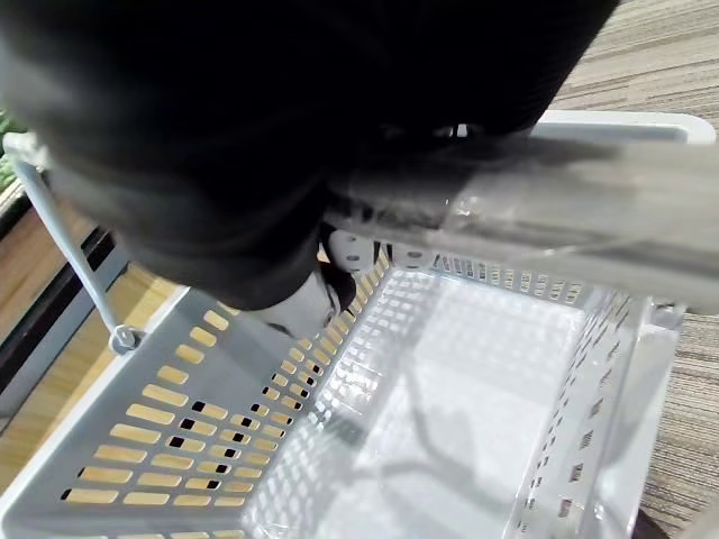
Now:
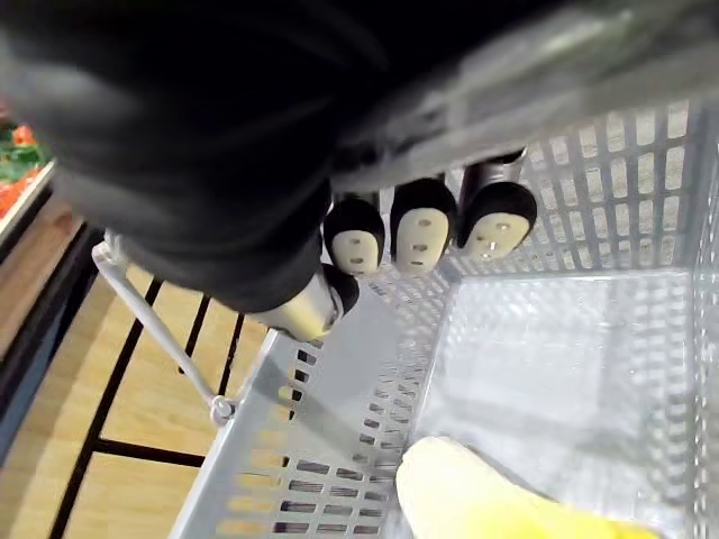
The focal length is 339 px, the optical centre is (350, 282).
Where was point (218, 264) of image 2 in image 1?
on the gripper
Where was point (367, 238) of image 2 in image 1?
moved
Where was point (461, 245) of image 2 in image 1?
on the gripper
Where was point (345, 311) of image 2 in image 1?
on the gripper
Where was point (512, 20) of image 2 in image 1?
on the gripper
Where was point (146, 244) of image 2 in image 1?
on the gripper
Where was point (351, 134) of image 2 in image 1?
on the gripper
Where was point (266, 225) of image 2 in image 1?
on the gripper
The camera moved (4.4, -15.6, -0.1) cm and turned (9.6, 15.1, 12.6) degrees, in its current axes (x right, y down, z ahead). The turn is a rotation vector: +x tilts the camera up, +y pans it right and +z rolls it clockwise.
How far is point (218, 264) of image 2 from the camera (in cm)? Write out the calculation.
Match in image 1: it moves with the camera, so can't triangulate
Estimated depth ≈ 6.7 cm
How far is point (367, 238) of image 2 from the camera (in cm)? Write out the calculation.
Match in image 1: it moved, so can't triangulate
Estimated depth ≈ 9.7 cm
